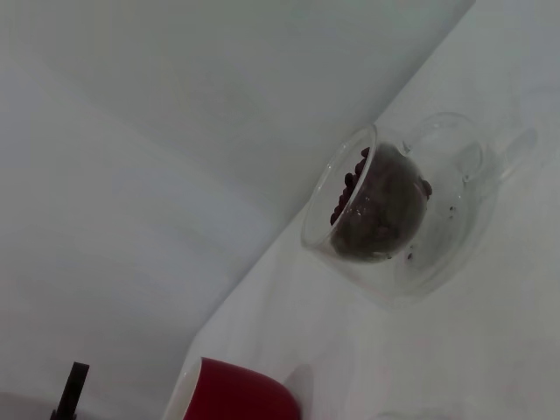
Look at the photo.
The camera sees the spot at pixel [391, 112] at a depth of 53.4 cm.
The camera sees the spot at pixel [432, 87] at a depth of 46.2 cm.
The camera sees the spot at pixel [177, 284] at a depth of 87.8 cm.
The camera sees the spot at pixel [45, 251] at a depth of 87.6 cm.
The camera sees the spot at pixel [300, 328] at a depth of 47.0 cm.
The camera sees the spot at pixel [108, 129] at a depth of 67.7 cm.
